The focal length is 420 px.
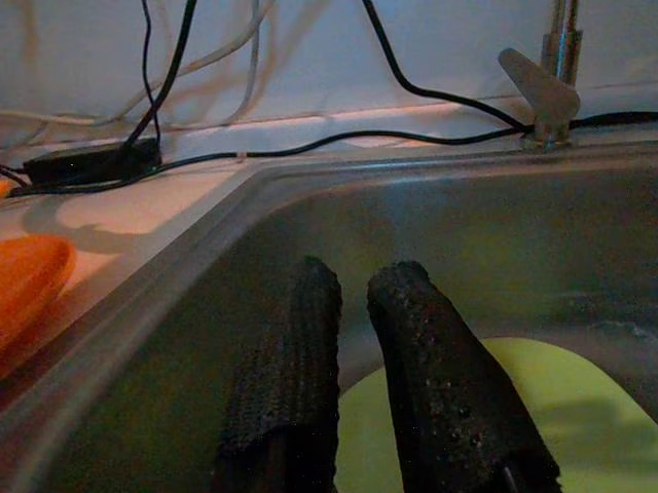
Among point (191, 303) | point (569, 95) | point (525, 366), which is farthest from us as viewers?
point (525, 366)

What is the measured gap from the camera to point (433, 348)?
0.068 m

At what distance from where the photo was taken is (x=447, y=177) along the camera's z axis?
12.94 inches

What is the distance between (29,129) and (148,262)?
0.379 m

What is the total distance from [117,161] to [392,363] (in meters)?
0.442

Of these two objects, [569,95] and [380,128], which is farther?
[380,128]

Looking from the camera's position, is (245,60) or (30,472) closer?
(30,472)

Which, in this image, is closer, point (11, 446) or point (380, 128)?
point (11, 446)

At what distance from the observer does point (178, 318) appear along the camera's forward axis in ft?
0.675

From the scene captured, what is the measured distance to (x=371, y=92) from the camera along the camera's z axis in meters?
0.402

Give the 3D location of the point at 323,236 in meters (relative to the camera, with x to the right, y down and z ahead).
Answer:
(-0.004, -0.004, 0.330)

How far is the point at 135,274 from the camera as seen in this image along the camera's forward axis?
23.1cm

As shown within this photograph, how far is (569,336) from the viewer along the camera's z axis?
35.1cm

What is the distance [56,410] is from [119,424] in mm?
24

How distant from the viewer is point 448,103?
383mm

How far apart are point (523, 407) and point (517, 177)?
0.293m

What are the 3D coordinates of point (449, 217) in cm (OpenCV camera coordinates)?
(9.9, -2.0, 33.6)

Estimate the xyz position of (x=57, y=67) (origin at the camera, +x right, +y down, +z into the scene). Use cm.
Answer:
(-29.7, -19.2, 44.7)

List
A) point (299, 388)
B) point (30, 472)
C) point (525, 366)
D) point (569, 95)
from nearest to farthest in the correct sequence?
1. point (299, 388)
2. point (30, 472)
3. point (569, 95)
4. point (525, 366)

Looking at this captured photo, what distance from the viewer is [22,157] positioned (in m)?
0.498

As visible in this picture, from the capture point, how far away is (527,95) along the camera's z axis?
30.7cm

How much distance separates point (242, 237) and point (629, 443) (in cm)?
29.0

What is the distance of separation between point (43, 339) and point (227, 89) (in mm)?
317
